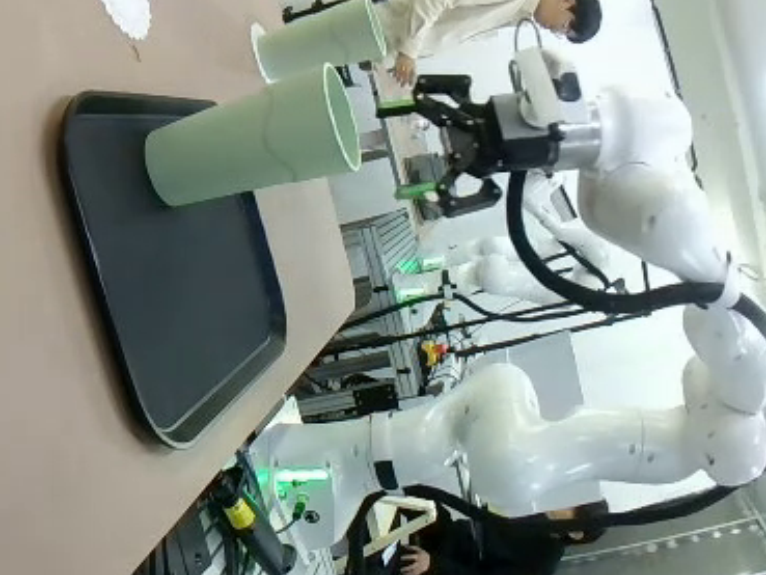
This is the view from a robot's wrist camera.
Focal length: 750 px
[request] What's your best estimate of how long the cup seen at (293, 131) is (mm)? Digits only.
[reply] 162
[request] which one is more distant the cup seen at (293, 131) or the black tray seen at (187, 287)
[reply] black tray
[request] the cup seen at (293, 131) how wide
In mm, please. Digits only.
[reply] 68
